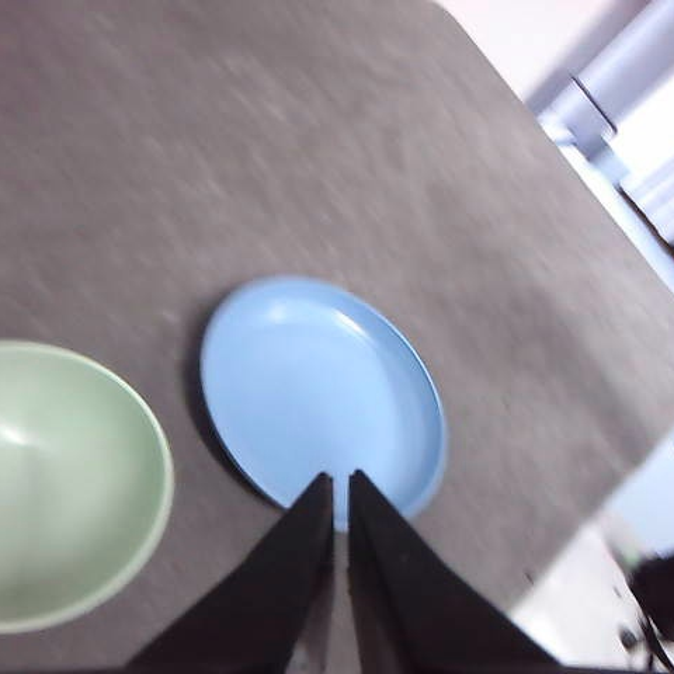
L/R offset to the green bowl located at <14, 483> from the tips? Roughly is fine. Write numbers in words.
seventeen centimetres left

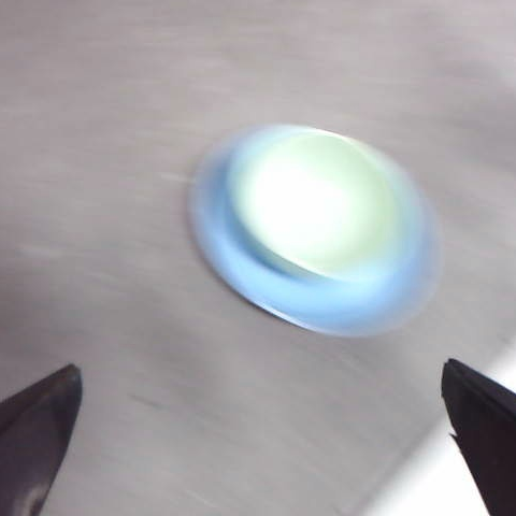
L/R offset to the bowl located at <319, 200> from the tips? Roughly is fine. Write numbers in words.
five centimetres right

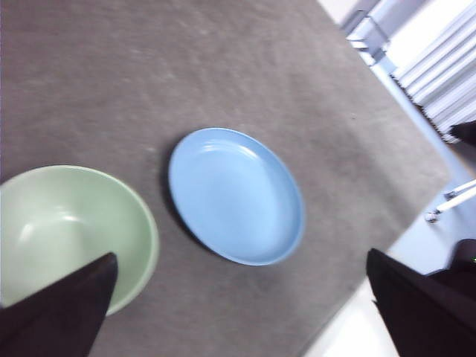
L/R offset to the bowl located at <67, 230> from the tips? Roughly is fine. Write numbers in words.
seventeen centimetres left

